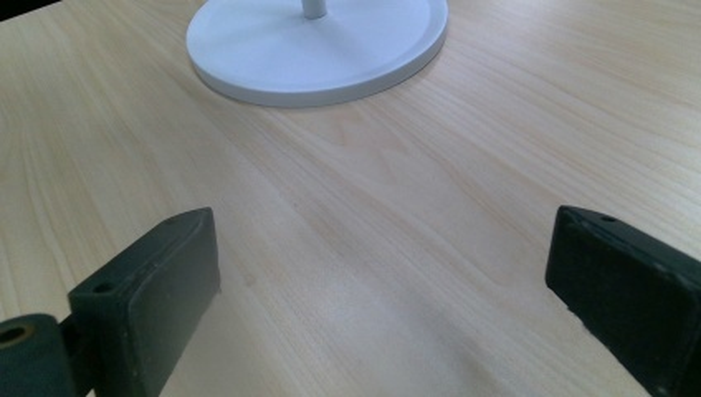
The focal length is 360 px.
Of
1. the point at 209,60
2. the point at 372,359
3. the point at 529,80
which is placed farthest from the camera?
the point at 209,60

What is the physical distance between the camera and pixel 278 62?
252 mm

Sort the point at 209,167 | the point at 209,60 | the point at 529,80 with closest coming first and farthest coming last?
the point at 209,167, the point at 529,80, the point at 209,60

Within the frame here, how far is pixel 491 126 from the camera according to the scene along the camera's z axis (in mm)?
213

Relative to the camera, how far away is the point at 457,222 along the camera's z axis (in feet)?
0.576

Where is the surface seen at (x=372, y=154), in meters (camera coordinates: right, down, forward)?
(0.013, -0.025, 0.206)

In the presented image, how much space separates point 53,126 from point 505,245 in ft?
0.981

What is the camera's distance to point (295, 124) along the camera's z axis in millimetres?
227

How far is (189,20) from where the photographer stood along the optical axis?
1.055 feet

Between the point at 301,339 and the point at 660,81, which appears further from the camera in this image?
the point at 660,81

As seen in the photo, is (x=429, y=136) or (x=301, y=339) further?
(x=429, y=136)

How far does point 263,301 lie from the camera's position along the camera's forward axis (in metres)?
0.159

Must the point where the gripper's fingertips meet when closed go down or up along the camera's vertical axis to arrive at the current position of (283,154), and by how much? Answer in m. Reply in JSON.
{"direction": "up", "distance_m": 0.032}

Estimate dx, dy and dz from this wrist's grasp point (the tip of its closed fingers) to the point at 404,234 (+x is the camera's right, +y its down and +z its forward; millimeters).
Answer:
(17, 11, 62)

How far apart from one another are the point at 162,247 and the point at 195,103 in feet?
0.671

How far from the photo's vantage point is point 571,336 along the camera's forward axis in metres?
0.141

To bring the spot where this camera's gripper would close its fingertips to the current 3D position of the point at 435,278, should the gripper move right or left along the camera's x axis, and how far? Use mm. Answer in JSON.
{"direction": "right", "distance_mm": 29}

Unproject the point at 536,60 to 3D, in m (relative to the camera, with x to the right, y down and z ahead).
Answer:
(0.130, -0.096, 0.249)

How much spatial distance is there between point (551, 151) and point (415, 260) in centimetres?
10.4

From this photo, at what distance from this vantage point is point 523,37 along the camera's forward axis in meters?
0.266

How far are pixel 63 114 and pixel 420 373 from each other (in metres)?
0.289

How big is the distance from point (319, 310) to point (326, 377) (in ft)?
0.089

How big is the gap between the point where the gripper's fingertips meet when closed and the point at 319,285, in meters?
0.063

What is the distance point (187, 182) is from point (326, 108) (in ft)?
0.317

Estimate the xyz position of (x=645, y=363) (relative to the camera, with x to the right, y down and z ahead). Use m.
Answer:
(0.057, 0.032, 0.069)

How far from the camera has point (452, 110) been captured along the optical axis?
224mm

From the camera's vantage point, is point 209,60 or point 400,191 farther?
point 209,60
